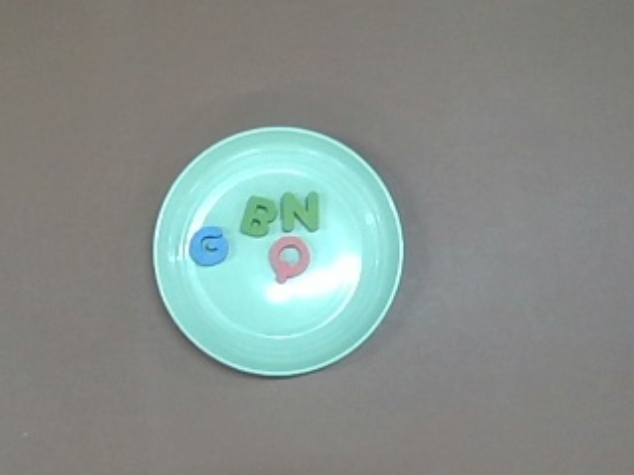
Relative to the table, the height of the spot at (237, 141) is 1.9 centimeters.
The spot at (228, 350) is 1.6 centimeters above the table.
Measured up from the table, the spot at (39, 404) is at 0.0 centimeters.
